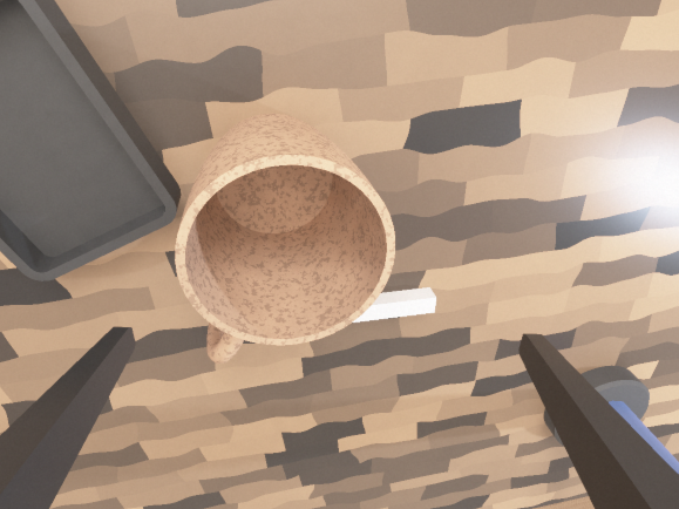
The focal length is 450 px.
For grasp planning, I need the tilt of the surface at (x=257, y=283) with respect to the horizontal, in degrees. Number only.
86

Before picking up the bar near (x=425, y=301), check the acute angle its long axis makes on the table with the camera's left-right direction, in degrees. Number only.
0

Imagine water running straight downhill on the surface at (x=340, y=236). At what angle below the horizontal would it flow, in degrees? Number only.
84

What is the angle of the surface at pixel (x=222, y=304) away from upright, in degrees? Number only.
1

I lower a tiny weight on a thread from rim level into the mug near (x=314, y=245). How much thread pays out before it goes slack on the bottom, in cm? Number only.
8.6

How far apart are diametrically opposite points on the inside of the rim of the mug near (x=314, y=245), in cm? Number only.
7.8

